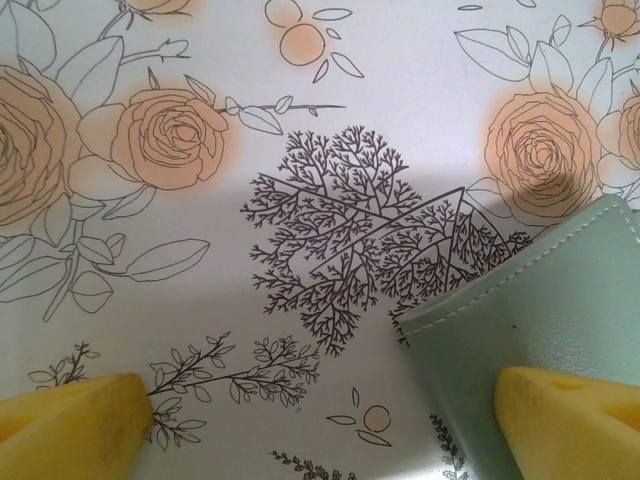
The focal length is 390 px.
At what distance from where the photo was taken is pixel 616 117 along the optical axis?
122 mm

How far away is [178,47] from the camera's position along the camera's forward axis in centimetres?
9.9

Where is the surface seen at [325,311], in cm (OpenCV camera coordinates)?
(0.1, 1.9, 10.2)

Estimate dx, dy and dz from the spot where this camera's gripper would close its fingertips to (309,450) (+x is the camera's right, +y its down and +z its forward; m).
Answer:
(-0.005, 0.020, 0.006)

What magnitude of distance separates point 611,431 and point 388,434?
54mm

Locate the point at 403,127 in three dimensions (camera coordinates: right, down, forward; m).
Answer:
(0.022, -0.032, 0.109)

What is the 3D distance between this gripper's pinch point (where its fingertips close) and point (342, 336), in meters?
0.01

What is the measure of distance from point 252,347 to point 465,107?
0.09 m

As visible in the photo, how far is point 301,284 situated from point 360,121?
0.05 metres

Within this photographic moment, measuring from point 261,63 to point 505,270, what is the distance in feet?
0.27

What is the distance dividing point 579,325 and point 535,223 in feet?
0.11

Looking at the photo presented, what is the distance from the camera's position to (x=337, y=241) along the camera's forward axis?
0.340ft

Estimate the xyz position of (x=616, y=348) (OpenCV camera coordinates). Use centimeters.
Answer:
(7.4, 2.7, 9.7)

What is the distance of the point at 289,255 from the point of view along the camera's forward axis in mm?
101

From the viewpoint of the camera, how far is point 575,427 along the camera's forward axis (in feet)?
0.24

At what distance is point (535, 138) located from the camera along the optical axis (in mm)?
116

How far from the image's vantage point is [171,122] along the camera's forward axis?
3.84 inches

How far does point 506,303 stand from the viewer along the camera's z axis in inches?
3.72

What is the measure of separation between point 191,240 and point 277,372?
4.0 centimetres

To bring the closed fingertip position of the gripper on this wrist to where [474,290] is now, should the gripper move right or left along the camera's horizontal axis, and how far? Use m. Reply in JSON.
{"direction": "right", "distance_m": 0.035}

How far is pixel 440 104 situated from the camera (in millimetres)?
111

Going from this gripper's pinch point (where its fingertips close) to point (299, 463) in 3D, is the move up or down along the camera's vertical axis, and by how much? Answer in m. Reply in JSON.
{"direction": "down", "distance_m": 0.023}
